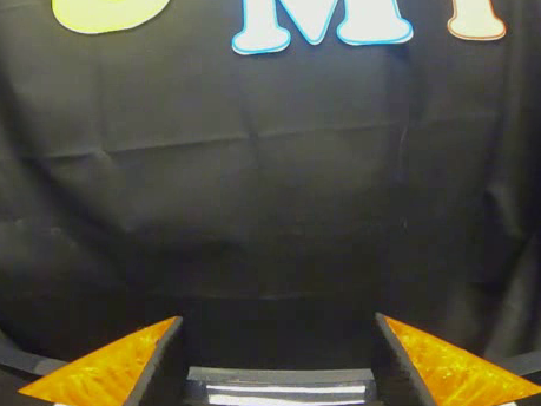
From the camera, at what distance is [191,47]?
0.70 m

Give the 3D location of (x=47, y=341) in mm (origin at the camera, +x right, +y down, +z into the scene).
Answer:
(-620, 453, 882)

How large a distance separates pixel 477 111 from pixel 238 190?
1.836 feet

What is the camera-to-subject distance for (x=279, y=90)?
72.0cm

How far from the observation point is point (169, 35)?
69.6 cm

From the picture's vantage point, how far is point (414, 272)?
2.806ft

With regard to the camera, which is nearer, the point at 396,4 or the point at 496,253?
the point at 396,4

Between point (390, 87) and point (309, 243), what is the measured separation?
0.41 metres

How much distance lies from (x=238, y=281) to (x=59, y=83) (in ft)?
2.08

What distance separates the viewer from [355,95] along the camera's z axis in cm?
72.0

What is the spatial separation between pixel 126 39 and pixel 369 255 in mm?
745

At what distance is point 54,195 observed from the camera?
0.78 meters

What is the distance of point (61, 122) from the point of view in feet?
2.39

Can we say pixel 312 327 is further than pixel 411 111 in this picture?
Yes

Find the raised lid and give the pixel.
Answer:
(282, 395)

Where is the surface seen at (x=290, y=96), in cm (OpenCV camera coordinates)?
(3.8, -23.7, 72.2)

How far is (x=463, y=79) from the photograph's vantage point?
0.72 metres

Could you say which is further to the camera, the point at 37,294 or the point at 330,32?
the point at 37,294
